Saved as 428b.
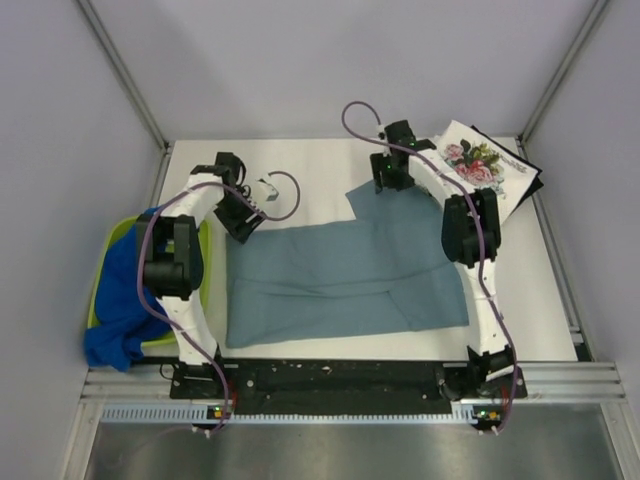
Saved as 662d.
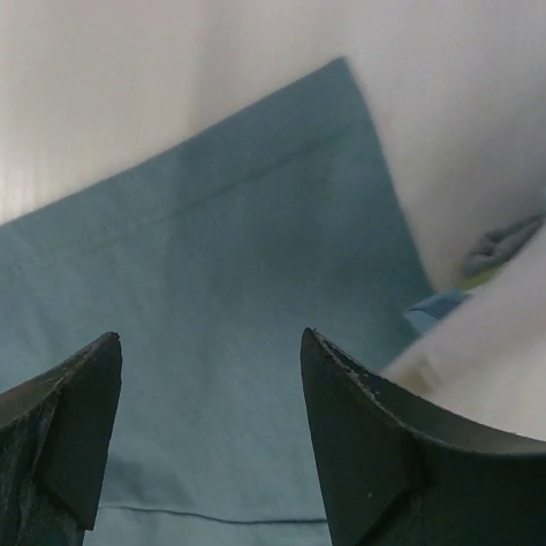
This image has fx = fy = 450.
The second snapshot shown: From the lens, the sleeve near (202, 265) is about 18.3 cm away.
